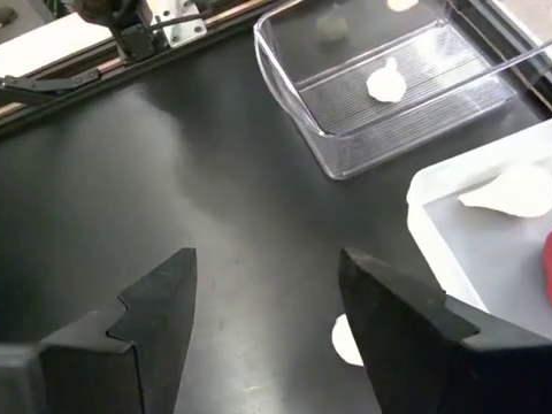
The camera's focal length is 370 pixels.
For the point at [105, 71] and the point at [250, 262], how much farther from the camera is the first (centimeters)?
10.6 centimetres.
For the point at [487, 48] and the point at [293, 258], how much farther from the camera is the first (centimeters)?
6.3 centimetres.
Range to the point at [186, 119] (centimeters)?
43.7 centimetres.
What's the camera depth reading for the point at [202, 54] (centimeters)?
47.6 centimetres.
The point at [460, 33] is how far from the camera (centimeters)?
43.1 centimetres.
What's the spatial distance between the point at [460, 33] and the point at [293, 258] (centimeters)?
31.3 centimetres.
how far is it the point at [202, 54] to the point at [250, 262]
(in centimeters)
28.5 centimetres.
